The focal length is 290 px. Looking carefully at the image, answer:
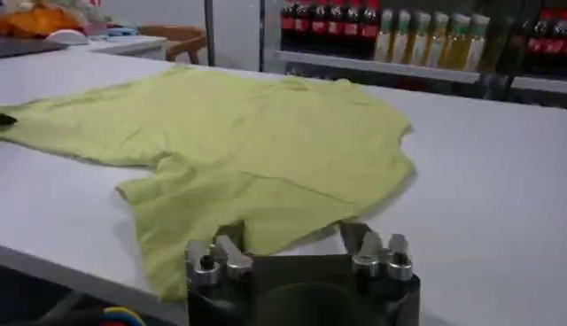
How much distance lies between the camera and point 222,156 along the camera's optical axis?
30.5 cm

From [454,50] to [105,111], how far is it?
1280 mm

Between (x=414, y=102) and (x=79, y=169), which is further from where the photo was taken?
(x=414, y=102)

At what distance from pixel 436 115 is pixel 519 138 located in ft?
0.34

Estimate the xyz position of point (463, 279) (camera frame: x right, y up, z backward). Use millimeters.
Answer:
(115, -72, -190)

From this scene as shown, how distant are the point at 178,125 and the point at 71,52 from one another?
50.7cm

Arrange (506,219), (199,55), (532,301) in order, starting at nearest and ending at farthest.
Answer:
(532,301)
(506,219)
(199,55)

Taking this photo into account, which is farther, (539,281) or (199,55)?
(199,55)

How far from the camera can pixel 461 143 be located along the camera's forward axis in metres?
0.36

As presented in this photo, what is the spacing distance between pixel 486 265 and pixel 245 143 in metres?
0.24

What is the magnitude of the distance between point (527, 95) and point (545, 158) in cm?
117.8

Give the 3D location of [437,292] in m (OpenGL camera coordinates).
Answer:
(0.093, -0.077, -0.180)

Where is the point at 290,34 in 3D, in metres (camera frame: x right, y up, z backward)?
(0.015, 0.610, -1.335)

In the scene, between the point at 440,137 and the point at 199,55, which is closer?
the point at 440,137

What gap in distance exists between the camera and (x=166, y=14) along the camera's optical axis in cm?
207.1

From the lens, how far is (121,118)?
14.79 inches

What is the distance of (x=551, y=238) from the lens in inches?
8.85

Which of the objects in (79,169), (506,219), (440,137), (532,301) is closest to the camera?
(532,301)

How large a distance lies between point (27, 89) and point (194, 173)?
0.38 meters

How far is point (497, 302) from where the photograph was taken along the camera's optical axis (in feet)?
0.58

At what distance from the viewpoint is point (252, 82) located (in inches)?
20.38

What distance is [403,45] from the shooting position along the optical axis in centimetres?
122.0

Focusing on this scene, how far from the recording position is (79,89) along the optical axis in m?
0.46
